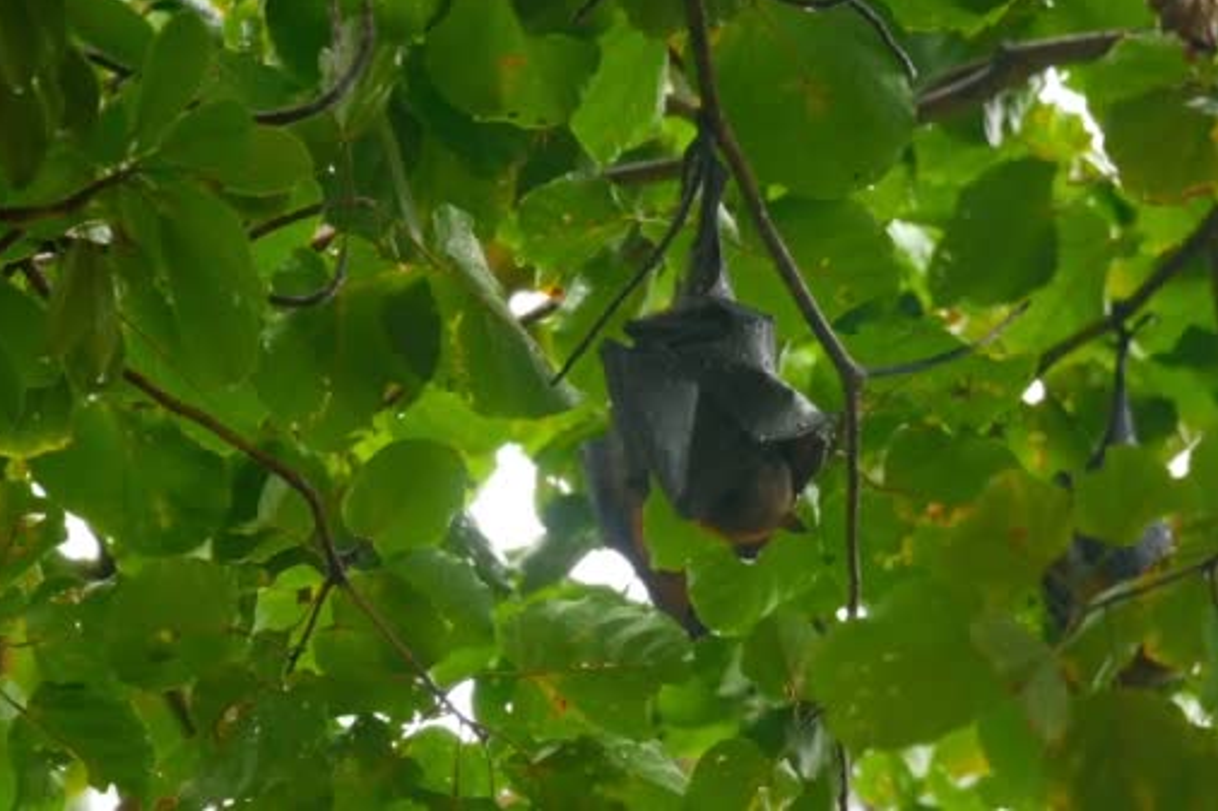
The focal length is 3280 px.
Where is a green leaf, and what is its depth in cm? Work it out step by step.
Pixel: (492, 333)
Edges: (436, 210), (528, 415)
Span in the image = sqrt((528 - 436)**2 + (415 - 210)**2) = 225 px
Actual span ~ 14.0 cm
Distance from the camera = focal length * actual span / span in the image = 3280 * 14.0 / 225 = 204.1 cm
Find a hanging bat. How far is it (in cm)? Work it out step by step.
Pixel: (704, 412)
Edges: (689, 629), (708, 143)
Span in the image = sqrt((708 - 689)**2 + (629 - 143)**2) = 486 px
Actual span ~ 30.2 cm
Distance from the camera = focal length * actual span / span in the image = 3280 * 30.2 / 486 = 203.8 cm
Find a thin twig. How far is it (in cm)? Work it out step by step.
Pixel: (321, 533)
Edges: (128, 369), (489, 735)
Span in the image = sqrt((489 - 128)**2 + (735 - 369)**2) = 514 px
Actual span ~ 32.4 cm
Distance from the camera = focal length * actual span / span in the image = 3280 * 32.4 / 514 = 206.8 cm
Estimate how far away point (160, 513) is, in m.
2.168
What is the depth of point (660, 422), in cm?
208.1
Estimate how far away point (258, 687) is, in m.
2.035
